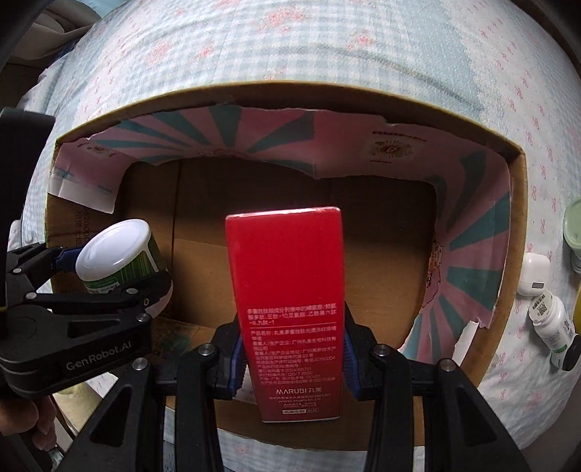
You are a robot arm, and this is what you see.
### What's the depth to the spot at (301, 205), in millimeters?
Estimated at 167 millimeters.

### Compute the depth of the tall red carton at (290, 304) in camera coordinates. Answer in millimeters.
The tall red carton at (290, 304) sits about 80 millimeters away.

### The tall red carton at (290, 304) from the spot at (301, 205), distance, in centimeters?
My estimate is 9.9 centimeters.

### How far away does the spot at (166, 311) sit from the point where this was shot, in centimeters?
About 19.0 centimeters.

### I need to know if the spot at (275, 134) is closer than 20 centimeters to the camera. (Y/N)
Y

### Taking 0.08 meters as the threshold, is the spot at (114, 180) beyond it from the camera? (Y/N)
Y

